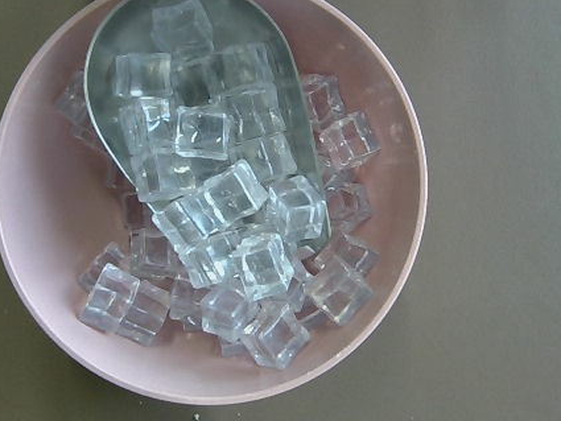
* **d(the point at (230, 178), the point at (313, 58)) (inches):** 3.5
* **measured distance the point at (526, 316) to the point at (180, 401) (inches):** 8.5
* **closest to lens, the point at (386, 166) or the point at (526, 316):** point at (386, 166)
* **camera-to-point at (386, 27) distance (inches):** 14.9
